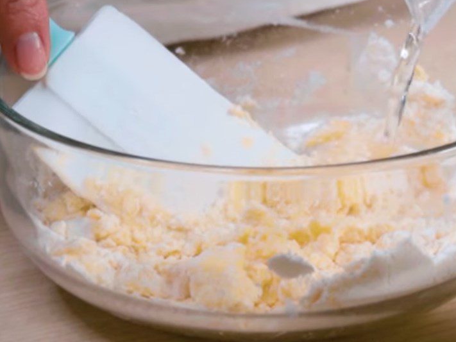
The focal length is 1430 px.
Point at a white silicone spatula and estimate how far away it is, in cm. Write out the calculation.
Pixel: (139, 106)
Edge pixels: (45, 77), (293, 156)
Span in pixels = sqrt((293 - 45)^2 + (156 - 77)^2) = 260 px
Actual span ≈ 9.5 cm
Distance = focal length * actual span / span in pixels = 1430 * 9.5 / 260 = 52.2 cm
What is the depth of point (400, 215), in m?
0.437
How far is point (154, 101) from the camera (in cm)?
52.7
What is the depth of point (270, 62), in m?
0.605
